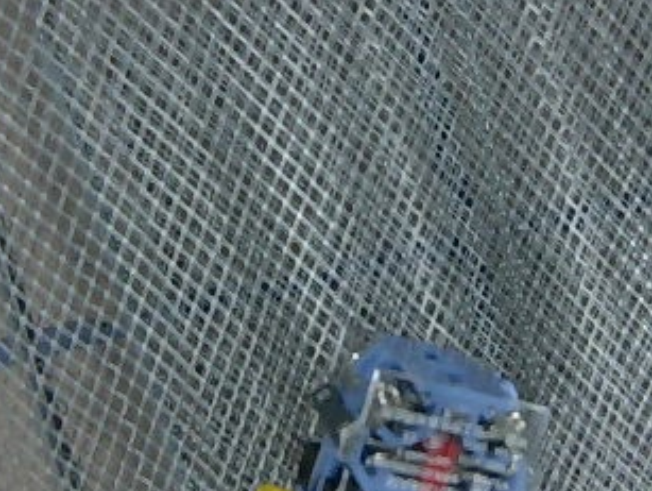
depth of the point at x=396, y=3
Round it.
I'd estimate 12 in.

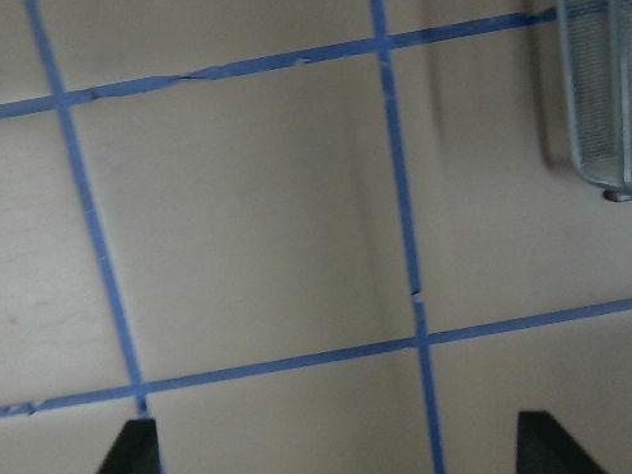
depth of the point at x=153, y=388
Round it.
I'd estimate 19 in.

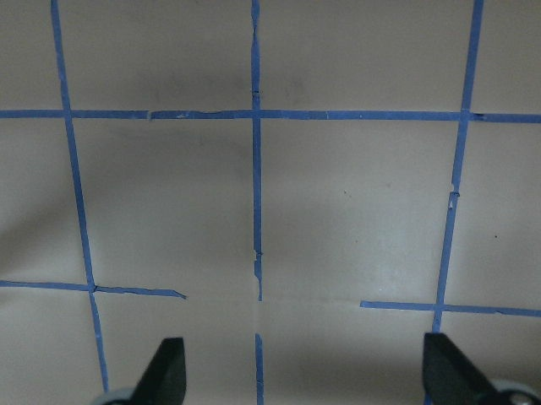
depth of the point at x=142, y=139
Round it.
I'd estimate 19 in.

